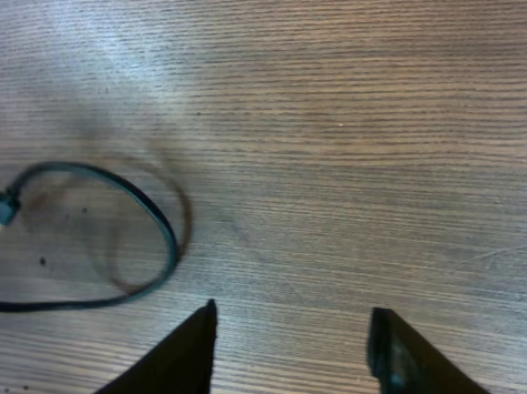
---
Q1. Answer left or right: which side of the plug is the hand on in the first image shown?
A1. right

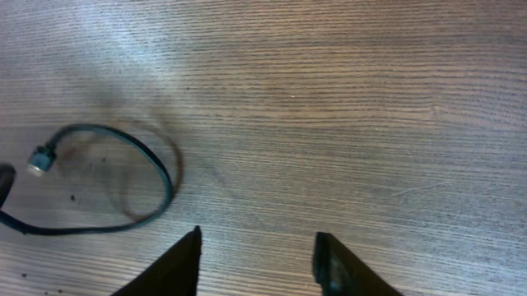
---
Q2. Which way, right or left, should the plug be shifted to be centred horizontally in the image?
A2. right

